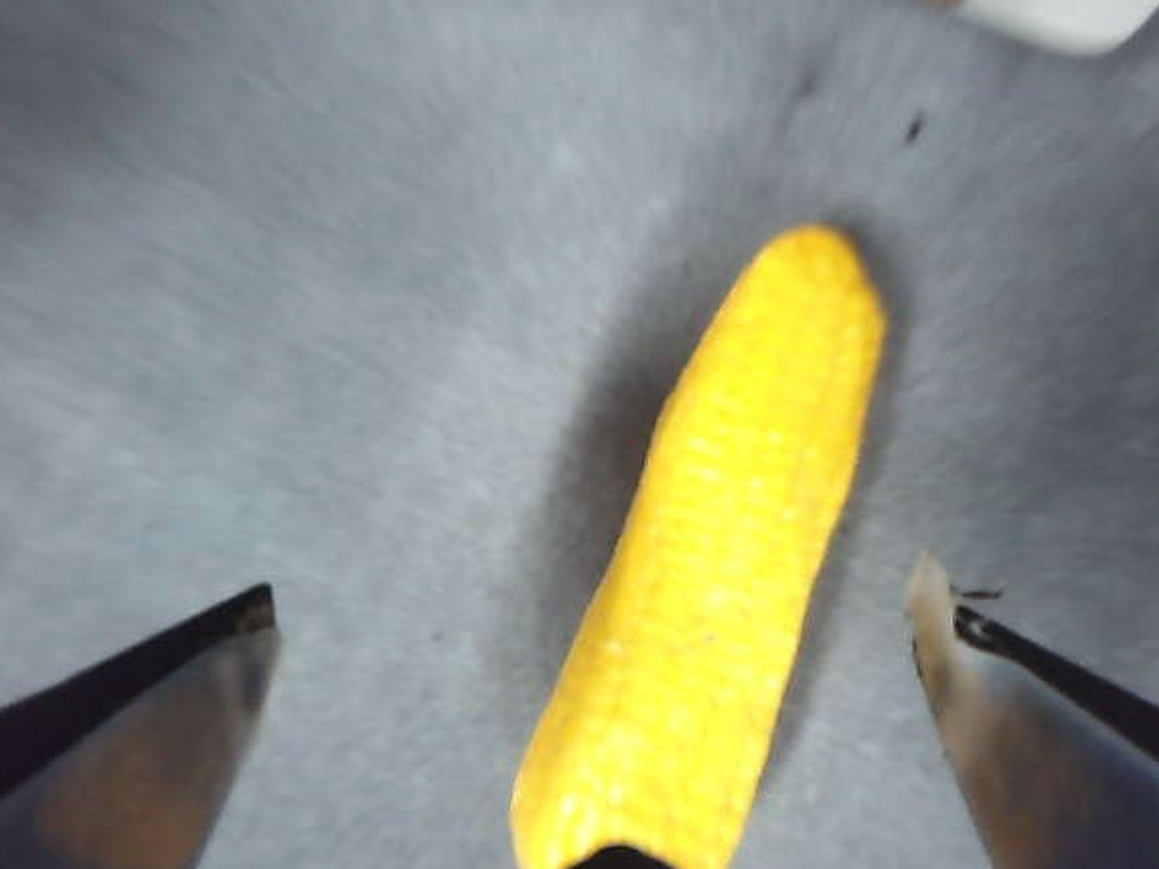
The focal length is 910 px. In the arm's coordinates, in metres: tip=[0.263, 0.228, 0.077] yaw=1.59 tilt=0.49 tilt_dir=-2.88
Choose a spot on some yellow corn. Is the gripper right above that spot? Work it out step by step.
Yellow corn: pixel (651, 742)
Going straight down, the gripper lands at: (626, 594)
Gap right in the image ≈ 0.005 m
Gap up in the image ≈ -0.025 m
Image right, in the arm's axes = (cos(yaw), sin(yaw)) = (cos(1.59), sin(1.59)) = (-0.019, 1.000)
Image up, in the arm's axes = (-sin(yaw), cos(yaw)) = (-1.000, -0.019)
Move = gap right × image right + gap up × image up = 0.005 × (-0.019, 1.000) + (-0.025) × (-1.000, -0.019) = (0.025, 0.005) m
New position = tip + move = (0.263, 0.228) + (0.025, 0.005) = (0.288, 0.233) m
Length of the move = √(0.025² + 0.005²) = 0.025 m
Lined up (within 0.02 m)? 0.025 ≥ 0.02, so no
